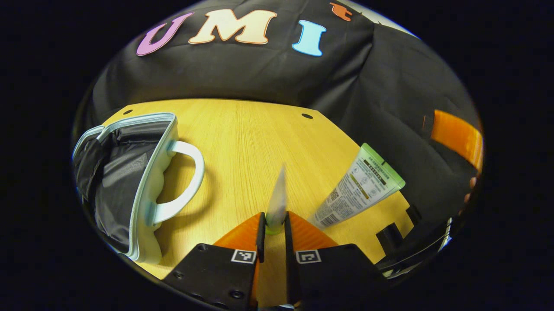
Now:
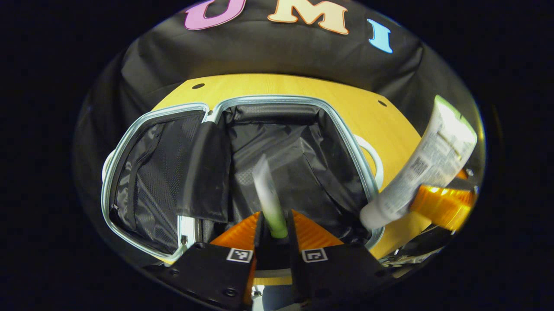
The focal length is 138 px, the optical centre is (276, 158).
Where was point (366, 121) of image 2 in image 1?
[262, 134]
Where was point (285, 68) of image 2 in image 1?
[199, 92]
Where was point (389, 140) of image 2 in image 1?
[296, 152]
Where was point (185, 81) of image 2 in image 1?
[123, 107]
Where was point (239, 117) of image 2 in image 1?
[120, 138]
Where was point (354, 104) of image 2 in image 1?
[258, 118]
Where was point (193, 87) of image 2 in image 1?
[124, 113]
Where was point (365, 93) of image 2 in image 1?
[287, 108]
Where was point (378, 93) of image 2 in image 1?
[307, 107]
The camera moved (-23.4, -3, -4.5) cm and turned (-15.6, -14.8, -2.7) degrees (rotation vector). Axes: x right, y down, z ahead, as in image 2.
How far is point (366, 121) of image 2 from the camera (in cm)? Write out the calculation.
Match in image 1: (262, 134)
Lens distortion: too large to triangulate
Depth ≈ 36.3 cm
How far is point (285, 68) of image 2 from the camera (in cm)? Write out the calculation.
Match in image 1: (199, 92)
Lens distortion: too large to triangulate
Depth ≈ 46.7 cm
